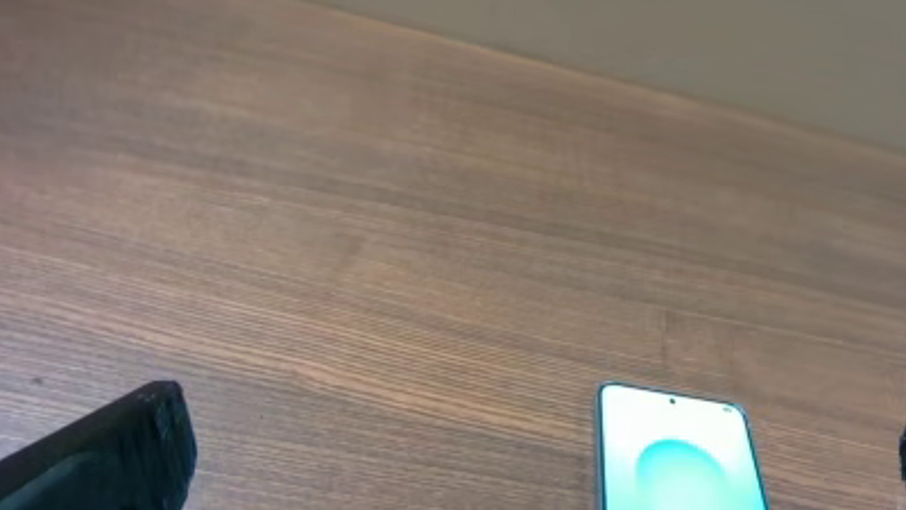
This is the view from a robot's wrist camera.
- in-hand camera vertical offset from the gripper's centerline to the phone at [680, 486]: Down: 17.2cm
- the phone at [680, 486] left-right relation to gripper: Right
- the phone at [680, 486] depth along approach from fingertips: 13.4cm
